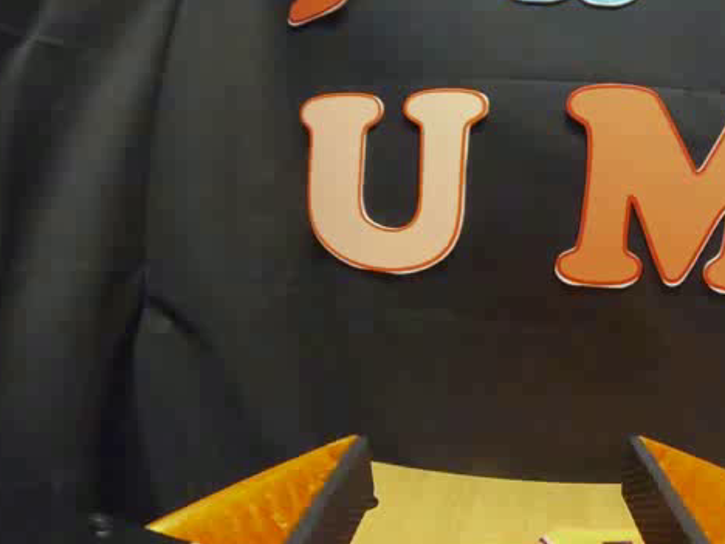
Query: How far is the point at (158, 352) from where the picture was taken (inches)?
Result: 36.2 in
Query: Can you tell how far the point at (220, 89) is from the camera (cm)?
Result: 85.7 cm
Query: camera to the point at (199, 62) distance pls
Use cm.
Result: 86.8 cm
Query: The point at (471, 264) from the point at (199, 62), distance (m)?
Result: 0.687 m
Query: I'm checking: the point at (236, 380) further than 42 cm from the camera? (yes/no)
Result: yes
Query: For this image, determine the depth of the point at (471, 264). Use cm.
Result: 70.7 cm
